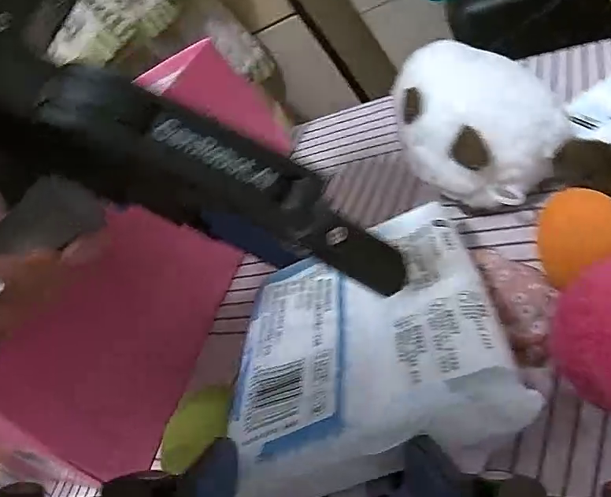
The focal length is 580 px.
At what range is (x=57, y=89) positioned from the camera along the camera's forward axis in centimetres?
14.1

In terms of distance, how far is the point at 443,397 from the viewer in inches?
5.77

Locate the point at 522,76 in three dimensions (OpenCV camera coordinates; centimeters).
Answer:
(9.5, -7.8, 23.9)

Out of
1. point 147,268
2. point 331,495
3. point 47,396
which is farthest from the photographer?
point 147,268

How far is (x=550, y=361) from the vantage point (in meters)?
0.172

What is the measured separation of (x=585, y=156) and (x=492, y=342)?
0.364ft

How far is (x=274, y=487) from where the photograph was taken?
0.160 m

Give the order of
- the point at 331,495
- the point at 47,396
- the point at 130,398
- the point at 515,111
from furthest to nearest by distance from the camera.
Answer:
the point at 130,398
the point at 47,396
the point at 515,111
the point at 331,495

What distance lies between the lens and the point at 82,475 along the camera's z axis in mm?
266

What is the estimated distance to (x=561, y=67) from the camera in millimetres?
316

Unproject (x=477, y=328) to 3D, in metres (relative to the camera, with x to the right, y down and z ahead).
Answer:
(0.049, 0.022, 0.160)

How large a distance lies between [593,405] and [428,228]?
0.090 metres

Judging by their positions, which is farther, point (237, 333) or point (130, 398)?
point (237, 333)

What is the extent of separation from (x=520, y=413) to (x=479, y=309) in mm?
37

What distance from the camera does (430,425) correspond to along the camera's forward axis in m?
0.147

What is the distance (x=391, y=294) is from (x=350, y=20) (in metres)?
1.084

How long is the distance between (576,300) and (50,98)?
159 mm

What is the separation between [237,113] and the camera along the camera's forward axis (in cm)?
40.9

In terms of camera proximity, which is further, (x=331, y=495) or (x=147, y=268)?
(x=147, y=268)

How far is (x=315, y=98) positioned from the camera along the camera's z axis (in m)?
1.426

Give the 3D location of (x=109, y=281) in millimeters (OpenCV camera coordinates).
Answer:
(-104, 16, 297)

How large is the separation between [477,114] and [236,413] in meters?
0.152
